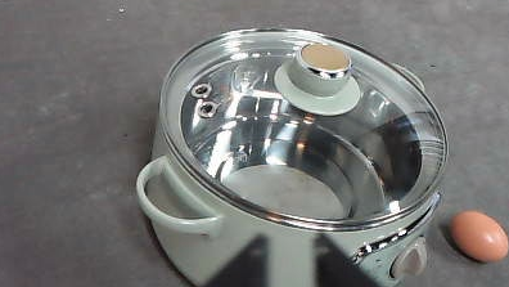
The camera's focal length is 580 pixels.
Along the tool's pointing axis, how far past the tip is the lid seen at (294, 156)?
Answer: It's 42.3 cm.
Which way, and how far, should the hand shift sideways to be centered on the lid seen at (294, 156)?
Answer: Best guess: 0.4 cm to the right.
